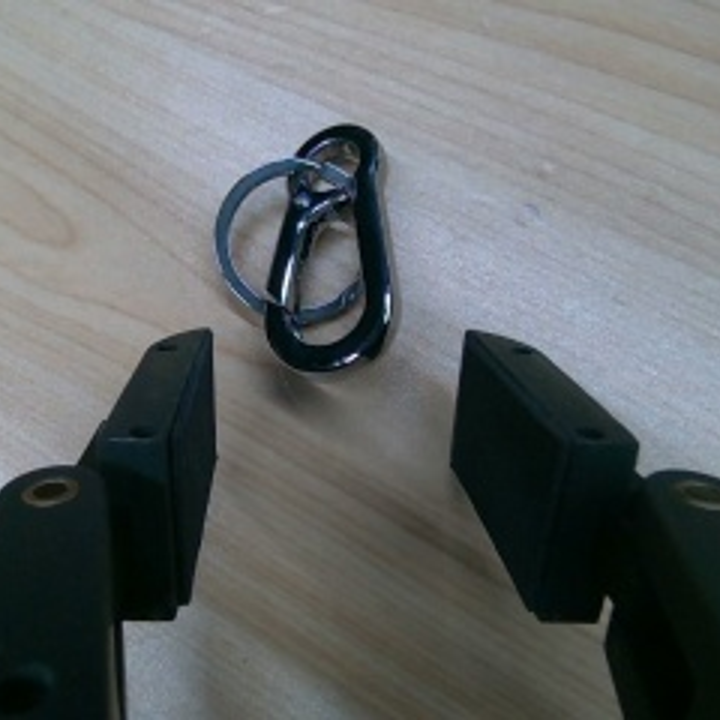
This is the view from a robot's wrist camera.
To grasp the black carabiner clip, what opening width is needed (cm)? 1.9 cm
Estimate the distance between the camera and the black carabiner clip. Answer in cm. 11.1 cm
